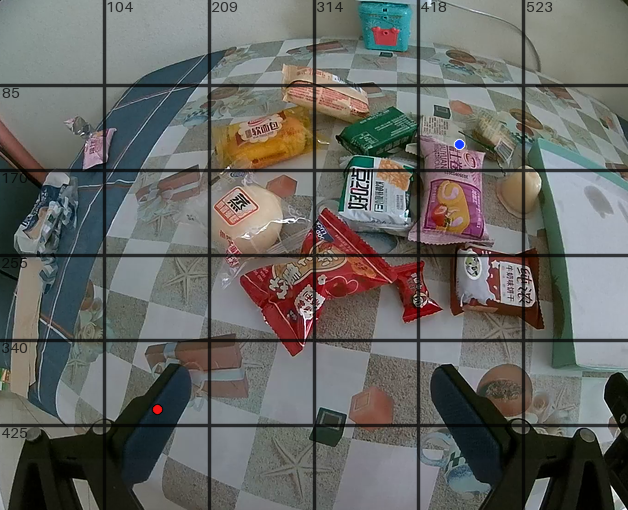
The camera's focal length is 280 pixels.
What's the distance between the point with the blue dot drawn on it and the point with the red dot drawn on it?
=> 30.2 centimetres
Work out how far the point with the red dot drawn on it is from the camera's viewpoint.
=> 7.0 centimetres
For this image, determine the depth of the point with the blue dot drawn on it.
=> 23.9 centimetres
